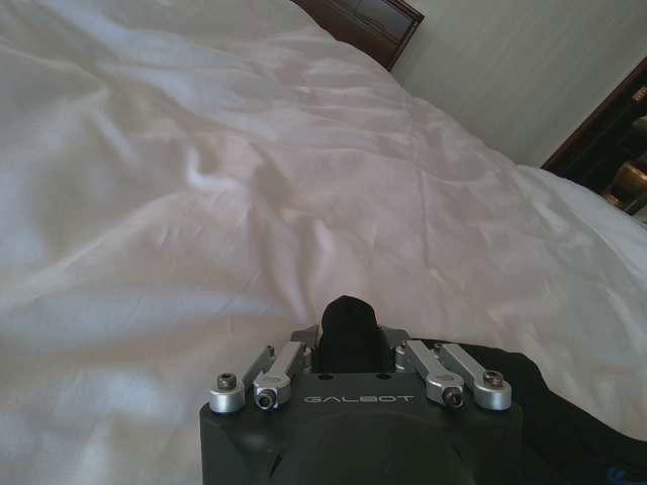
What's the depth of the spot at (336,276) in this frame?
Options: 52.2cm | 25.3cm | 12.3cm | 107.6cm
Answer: 25.3cm
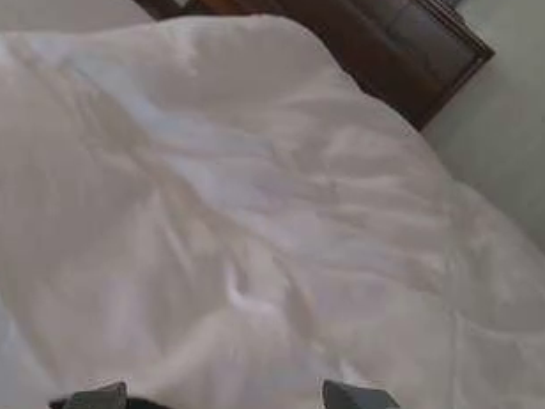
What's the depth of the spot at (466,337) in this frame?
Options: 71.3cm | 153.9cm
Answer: 71.3cm
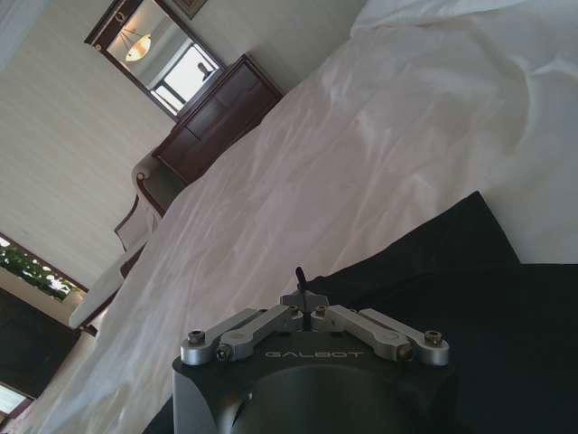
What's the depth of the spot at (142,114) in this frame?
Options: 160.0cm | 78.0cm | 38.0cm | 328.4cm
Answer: 328.4cm
